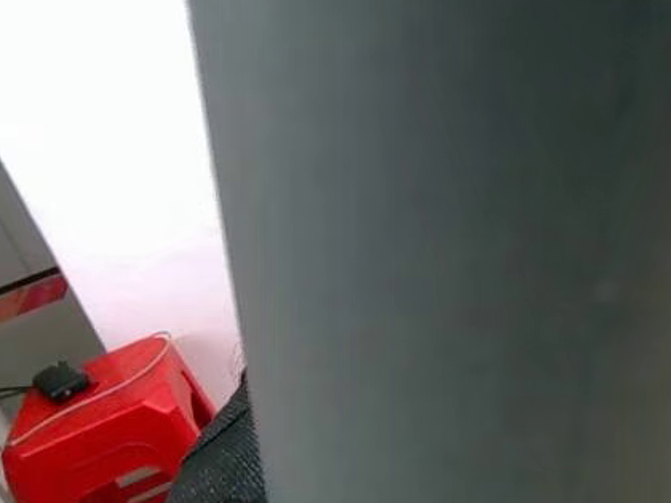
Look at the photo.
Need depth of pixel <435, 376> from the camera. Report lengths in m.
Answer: 0.05 m
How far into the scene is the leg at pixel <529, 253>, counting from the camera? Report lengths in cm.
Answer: 4 cm
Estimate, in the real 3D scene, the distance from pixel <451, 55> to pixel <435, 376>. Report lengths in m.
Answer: 0.02 m
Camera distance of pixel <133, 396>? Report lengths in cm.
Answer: 103 cm
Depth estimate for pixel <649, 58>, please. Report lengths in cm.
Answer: 4 cm
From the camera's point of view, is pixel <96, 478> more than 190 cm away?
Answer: nope
